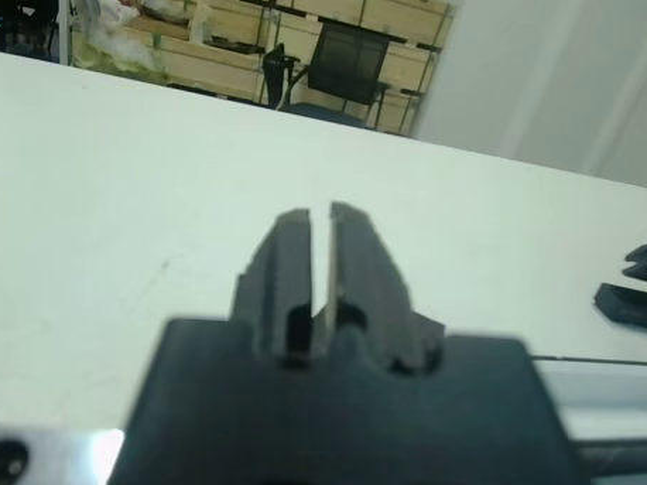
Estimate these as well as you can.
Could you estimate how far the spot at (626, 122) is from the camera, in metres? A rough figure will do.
About 2.72 metres.
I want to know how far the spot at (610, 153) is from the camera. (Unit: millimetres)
About 2797 millimetres.
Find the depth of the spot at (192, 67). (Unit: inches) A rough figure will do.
About 95 inches.
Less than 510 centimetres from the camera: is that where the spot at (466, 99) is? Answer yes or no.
Yes.
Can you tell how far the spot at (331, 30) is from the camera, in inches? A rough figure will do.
About 92 inches.
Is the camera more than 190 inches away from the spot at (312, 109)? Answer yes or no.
No.
